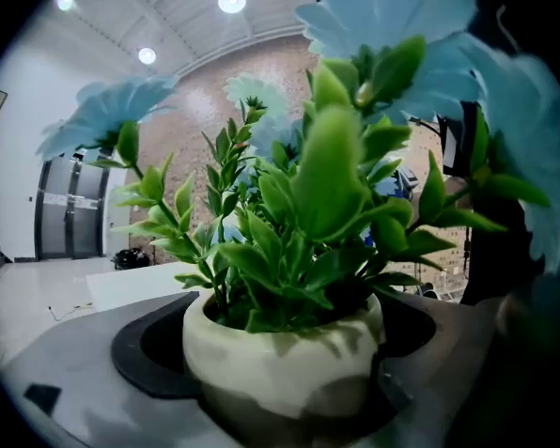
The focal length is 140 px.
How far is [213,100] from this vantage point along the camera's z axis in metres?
2.06

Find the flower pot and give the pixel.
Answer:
[278, 355]

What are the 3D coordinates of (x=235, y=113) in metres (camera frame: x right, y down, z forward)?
(-0.726, -1.793, 1.899)

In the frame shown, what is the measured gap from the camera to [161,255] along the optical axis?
2.13 metres

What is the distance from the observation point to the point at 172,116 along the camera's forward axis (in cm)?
237.1

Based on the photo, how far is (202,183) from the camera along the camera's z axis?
6.397 ft

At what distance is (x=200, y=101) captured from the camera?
2.16 m

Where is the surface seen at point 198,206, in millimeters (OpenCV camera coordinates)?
(-1206, -264, 1941)

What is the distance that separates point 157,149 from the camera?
7.831ft

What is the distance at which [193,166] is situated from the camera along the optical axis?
202.8 cm

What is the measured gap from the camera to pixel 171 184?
84.34 inches
